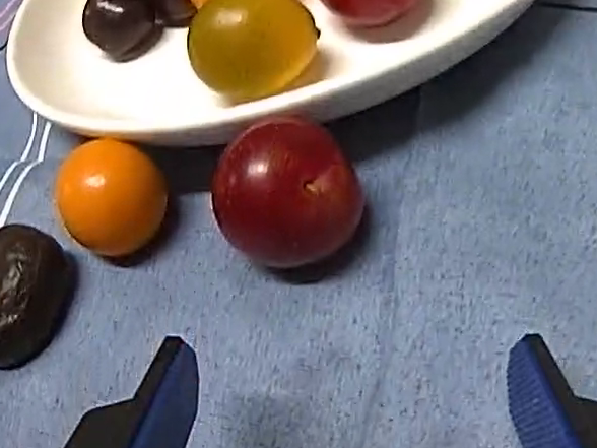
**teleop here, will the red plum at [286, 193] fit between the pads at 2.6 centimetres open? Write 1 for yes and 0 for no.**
0

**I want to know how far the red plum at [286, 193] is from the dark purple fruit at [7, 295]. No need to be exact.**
9 centimetres.

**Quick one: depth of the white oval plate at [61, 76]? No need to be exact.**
24 centimetres.

